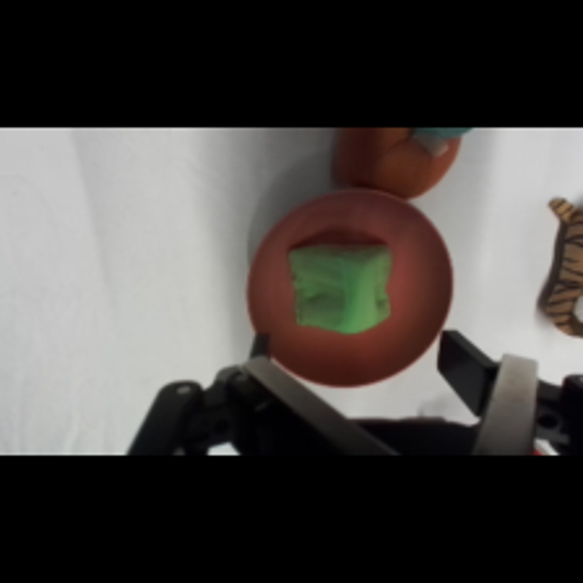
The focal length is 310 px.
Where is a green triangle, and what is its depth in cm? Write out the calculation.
Pixel: (342, 290)
Edges: (295, 288), (383, 288)
Span in the image = 383 - 295 = 88 px
Physical span ≈ 8.5 cm
Depth = focal length × physical span / span in the image = 310 × 8.5 / 88 = 29.9 cm
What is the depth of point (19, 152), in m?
0.281
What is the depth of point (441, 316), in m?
0.278
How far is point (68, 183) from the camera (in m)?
0.289
